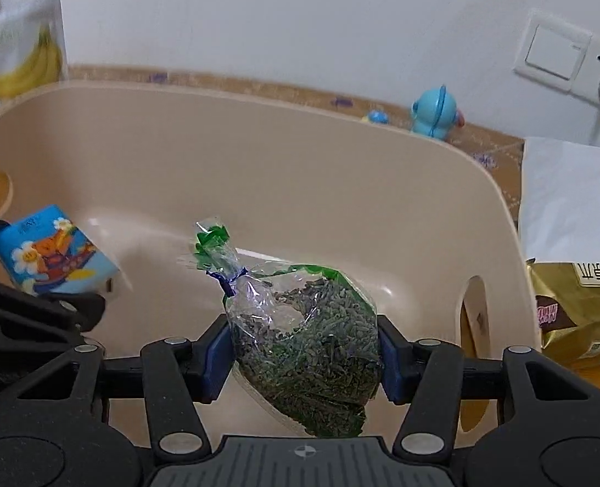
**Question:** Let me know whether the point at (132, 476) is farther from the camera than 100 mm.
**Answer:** nope

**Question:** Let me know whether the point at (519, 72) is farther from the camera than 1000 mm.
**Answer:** nope

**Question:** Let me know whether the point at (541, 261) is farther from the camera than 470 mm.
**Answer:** nope

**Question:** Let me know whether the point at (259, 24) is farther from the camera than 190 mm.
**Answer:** yep

